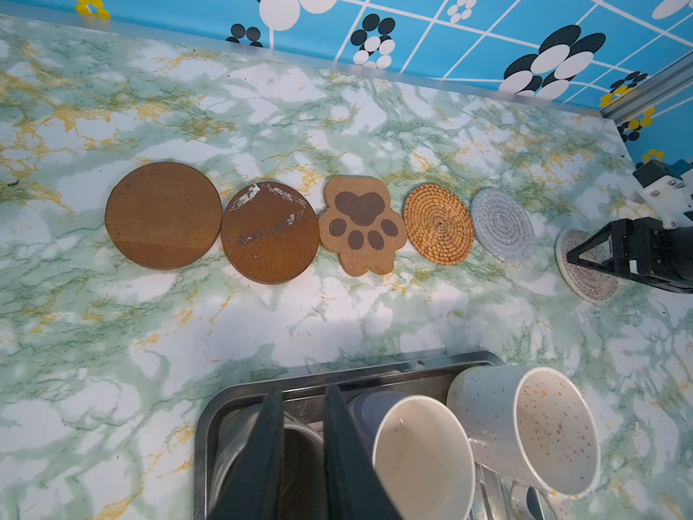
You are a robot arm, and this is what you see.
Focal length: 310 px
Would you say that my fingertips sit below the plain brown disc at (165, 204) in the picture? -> Yes.
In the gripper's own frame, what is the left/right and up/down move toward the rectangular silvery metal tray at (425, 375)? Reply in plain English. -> The in-plane displacement from the gripper axis to the rectangular silvery metal tray at (425, 375) amounts to 13.8 cm to the right and 20.1 cm down.
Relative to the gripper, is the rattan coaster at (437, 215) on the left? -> no
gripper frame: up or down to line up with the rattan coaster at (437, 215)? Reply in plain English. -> In gripper coordinates, the vertical direction toward the rattan coaster at (437, 215) is down.
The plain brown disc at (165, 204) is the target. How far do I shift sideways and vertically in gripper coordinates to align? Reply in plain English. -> The alignment correction needed for the plain brown disc at (165, 204) in the end effector's frame is 13.7 cm to the left and 3.6 cm down.
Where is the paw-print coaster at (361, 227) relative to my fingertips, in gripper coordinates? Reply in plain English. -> The hand-frame displacement from the fingertips to the paw-print coaster at (361, 227) is 7.7 cm to the right, 8.2 cm down and 27.3 cm forward.
